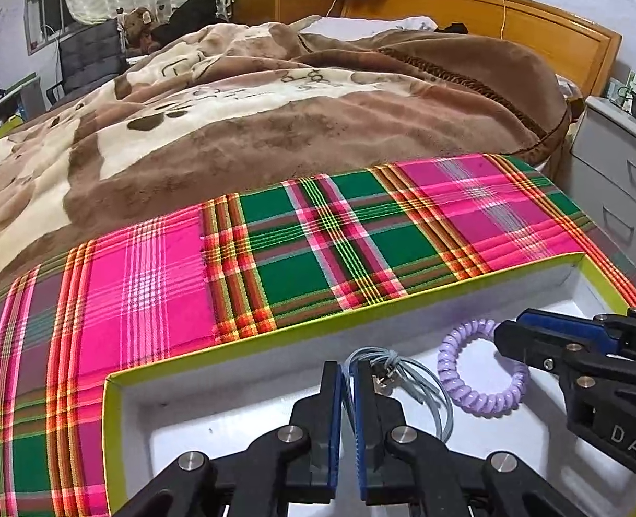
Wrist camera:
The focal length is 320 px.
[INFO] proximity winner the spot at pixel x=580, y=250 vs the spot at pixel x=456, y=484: The spot at pixel x=456, y=484
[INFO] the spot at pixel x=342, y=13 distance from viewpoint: 150.0 centimetres
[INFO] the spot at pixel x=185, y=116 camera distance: 51.9 centimetres
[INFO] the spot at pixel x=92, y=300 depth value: 18.1 centimetres
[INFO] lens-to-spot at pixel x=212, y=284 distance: 18.8 centimetres
